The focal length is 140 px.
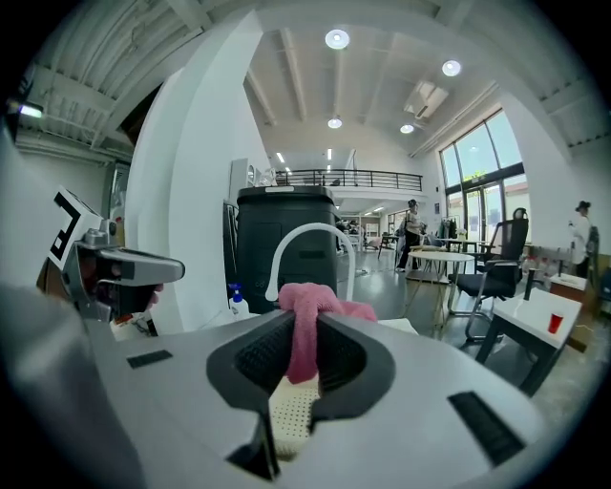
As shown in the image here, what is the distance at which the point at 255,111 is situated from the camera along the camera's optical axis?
404.5 centimetres

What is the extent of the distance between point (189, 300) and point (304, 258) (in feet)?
1.60

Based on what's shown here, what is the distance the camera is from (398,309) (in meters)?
1.44

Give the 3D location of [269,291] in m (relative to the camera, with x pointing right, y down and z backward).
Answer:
(-0.082, 0.112, -0.307)

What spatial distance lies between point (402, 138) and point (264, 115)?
18.148ft

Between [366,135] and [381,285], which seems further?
[366,135]

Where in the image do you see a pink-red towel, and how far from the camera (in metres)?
(307, 320), 0.096 metres

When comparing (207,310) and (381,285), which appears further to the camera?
(381,285)

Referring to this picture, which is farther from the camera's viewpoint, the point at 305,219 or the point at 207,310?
the point at 305,219

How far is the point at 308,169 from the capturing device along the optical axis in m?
5.76

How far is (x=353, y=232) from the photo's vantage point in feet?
18.05

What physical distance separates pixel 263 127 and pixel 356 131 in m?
3.66

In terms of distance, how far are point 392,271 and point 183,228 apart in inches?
136.92

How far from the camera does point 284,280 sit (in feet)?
2.25

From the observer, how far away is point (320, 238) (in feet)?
2.24

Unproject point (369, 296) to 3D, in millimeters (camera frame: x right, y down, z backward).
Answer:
(916, 792, -1903)

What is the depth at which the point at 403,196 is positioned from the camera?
5.18 meters

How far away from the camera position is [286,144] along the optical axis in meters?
5.16
